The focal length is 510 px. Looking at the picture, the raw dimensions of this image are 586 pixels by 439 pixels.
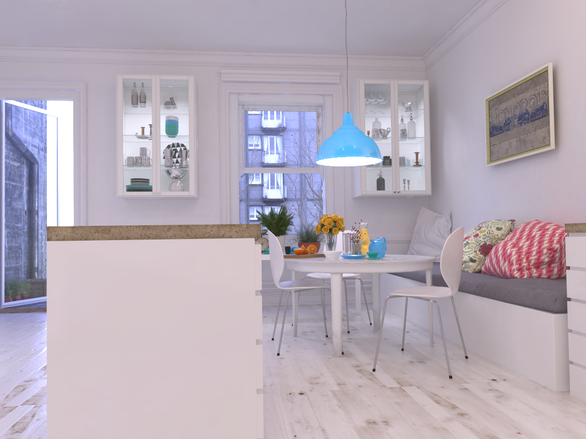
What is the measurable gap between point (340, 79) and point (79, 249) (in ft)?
16.3

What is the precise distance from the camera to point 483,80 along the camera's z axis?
4765 mm

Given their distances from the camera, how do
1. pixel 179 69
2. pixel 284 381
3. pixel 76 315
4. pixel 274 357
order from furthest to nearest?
pixel 179 69
pixel 274 357
pixel 284 381
pixel 76 315

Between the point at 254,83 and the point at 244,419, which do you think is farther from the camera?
the point at 254,83

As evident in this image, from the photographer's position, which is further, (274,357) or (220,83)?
(220,83)

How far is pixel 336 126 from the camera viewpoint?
6029 millimetres

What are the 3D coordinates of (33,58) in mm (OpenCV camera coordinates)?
(-2887, -1798, 5645)

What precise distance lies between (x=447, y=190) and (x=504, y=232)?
1.63 m

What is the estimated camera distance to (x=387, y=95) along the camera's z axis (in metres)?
5.71

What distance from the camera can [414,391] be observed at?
8.45 feet

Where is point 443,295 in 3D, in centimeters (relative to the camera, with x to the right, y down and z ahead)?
(92, 46, 310)

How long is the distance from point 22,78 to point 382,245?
447 cm

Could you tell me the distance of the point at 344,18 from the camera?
4.99 m

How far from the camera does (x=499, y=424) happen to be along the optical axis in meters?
2.12

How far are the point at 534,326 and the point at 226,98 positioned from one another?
428 centimetres

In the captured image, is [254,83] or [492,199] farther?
[254,83]

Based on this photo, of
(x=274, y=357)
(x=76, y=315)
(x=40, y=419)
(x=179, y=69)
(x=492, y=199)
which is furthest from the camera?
(x=179, y=69)

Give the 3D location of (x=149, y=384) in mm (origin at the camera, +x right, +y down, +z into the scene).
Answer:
(-444, 511, 1567)

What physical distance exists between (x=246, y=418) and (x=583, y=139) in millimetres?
3003

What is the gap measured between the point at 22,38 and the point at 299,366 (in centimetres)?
463

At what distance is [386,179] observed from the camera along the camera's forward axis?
5672 millimetres

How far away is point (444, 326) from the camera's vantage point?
12.8 feet

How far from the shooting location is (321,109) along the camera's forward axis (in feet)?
20.2
